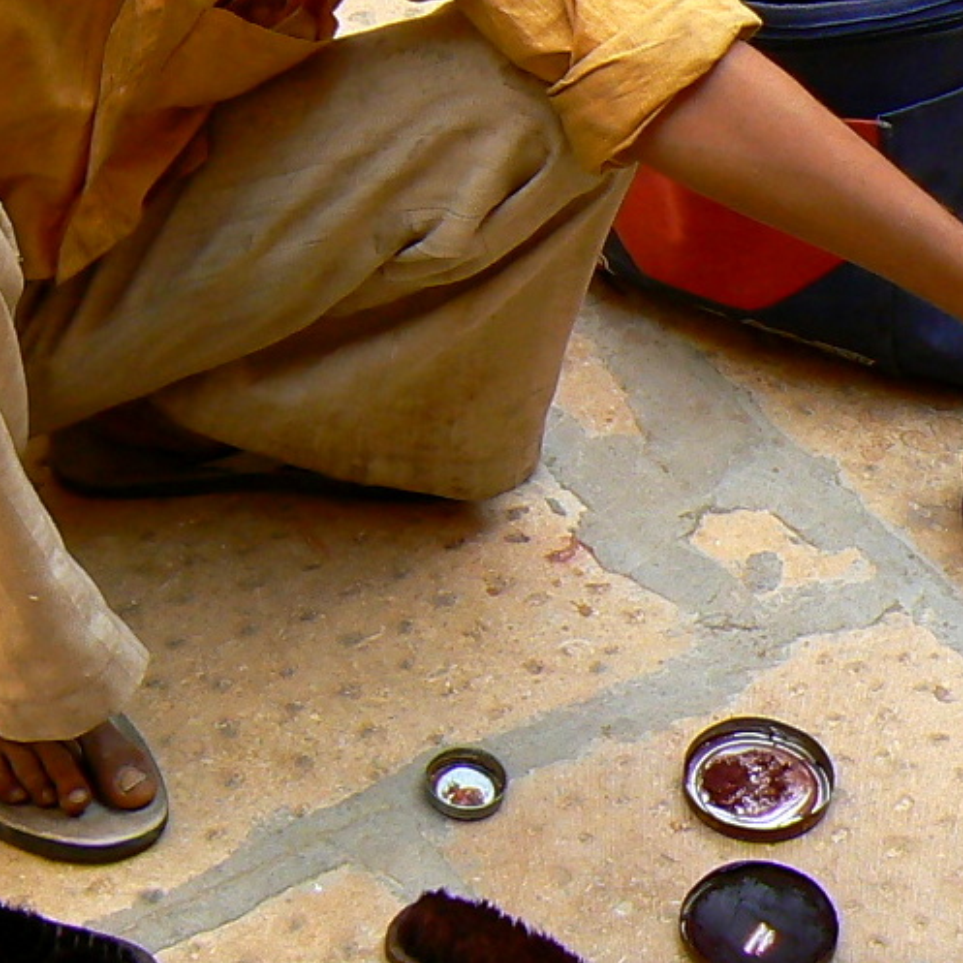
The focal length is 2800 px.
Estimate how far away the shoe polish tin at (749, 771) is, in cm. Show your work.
Opposite edges: (681, 779), (835, 779)
Actual span: about 11.4 cm
Span in pixels = 835 - 681 = 154 px
Distance from the camera = focal length * actual span / span in pixels = 2800 * 11.4 / 154 = 207.3 cm
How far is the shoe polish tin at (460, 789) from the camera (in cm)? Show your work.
Opposite edges: (422, 784), (508, 784)
Actual span: about 6.3 cm
Span in pixels = 508 - 422 = 86 px
Distance from the camera = focal length * actual span / span in pixels = 2800 * 6.3 / 86 = 205.1 cm
